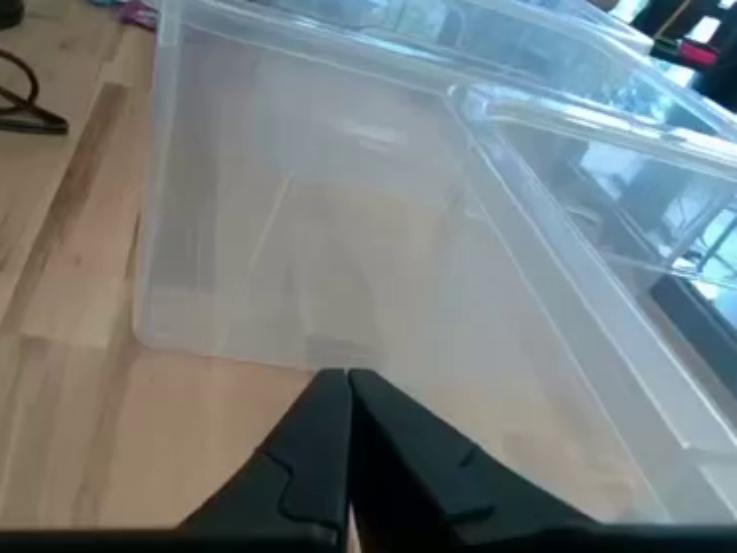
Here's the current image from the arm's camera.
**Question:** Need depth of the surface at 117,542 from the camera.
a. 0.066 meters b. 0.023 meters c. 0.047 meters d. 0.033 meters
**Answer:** d. 0.033 meters

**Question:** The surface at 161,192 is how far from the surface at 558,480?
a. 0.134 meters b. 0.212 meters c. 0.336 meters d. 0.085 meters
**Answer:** b. 0.212 meters

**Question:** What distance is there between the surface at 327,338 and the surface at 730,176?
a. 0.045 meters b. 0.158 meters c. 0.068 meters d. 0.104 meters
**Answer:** b. 0.158 meters

